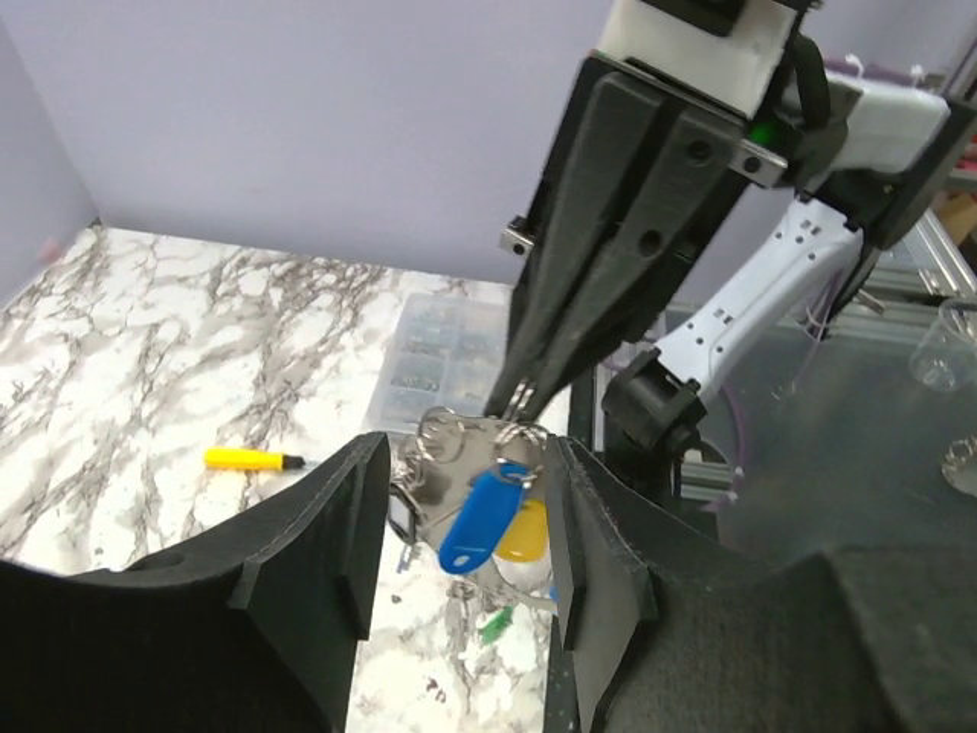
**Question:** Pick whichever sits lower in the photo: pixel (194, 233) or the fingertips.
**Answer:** the fingertips

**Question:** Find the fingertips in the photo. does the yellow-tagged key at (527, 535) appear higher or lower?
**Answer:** lower

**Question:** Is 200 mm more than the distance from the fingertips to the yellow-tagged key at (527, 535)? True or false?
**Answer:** true

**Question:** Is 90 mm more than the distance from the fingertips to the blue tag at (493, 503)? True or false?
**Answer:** true

